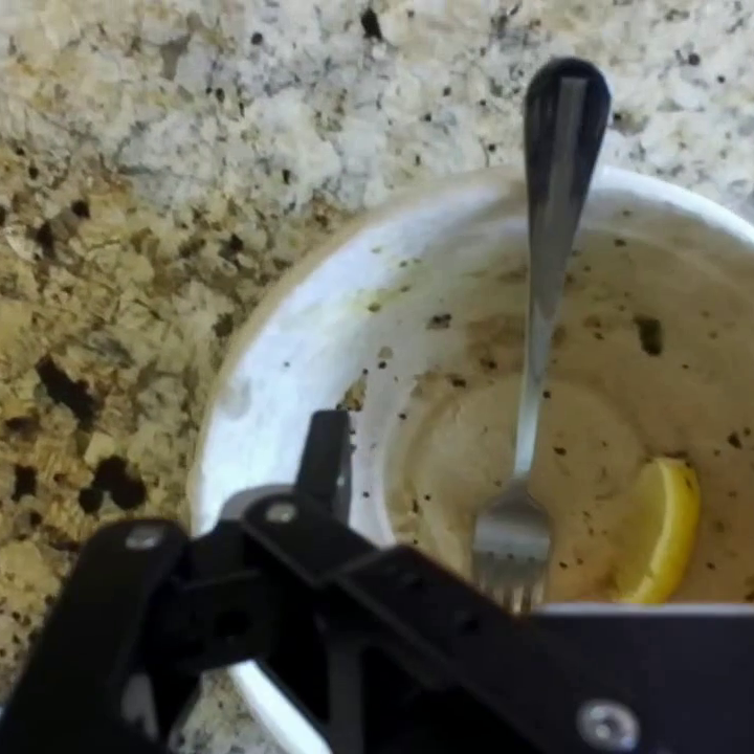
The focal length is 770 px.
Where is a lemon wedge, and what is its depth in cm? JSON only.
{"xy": [658, 530], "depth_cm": 25.2}
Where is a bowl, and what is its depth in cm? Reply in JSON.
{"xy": [704, 338], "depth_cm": 24.3}
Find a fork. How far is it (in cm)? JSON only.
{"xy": [569, 92], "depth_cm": 18.6}
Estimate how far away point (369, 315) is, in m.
0.242
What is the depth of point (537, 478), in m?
0.273
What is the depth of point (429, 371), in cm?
27.2
